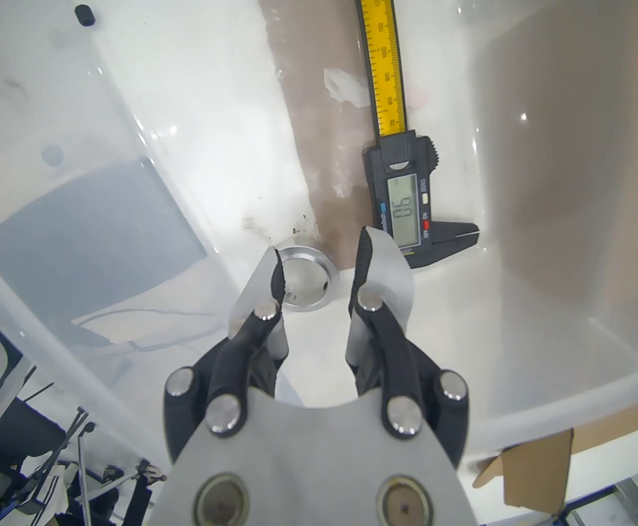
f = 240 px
1. From the camera, how far is the digital caliper seen at (404,199)? In mm, please. Answer in JSON.
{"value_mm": 124}
2. What's the z-distance of the spot at (265,119) from the camera? In mm, please. Answer in JSON.
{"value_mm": 122}
3. Distance of the spot at (246,269) from the lens? In mm, please. Answer in JSON.
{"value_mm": 161}
4. Measure how far the spot at (307,363) and the digital caliper seen at (404,199) are from each other. In mm, please. Answer in JSON.
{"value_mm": 152}
5. Could you estimate how far the spot at (226,257) is from the camera? In mm, please. Answer in JSON.
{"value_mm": 157}
6. Quick one: the spot at (108,446) or the spot at (395,31), which is farther out from the camera? Answer in JSON.
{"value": "spot at (108,446)"}
7. Along the optical axis, what's the offset from the spot at (524,65) to the spot at (307,363)? In mm, please. Answer in JSON.
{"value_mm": 98}
8. What distance is there between the spot at (524,65) and the spot at (226,257)? In mm, please. Answer in JSON.
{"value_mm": 190}
